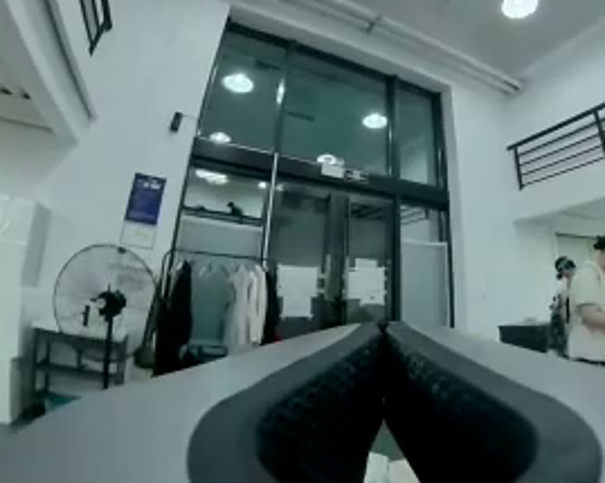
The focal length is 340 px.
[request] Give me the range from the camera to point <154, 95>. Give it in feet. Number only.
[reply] 11.0
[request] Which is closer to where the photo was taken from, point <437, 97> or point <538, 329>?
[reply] point <538, 329>
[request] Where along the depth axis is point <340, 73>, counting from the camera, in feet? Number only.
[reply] 15.3
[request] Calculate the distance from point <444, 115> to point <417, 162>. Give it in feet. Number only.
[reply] 3.4
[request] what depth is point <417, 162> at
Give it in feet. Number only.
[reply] 16.3
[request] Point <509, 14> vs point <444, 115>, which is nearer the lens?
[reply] point <509, 14>
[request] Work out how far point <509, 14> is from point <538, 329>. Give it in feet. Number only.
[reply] 14.6
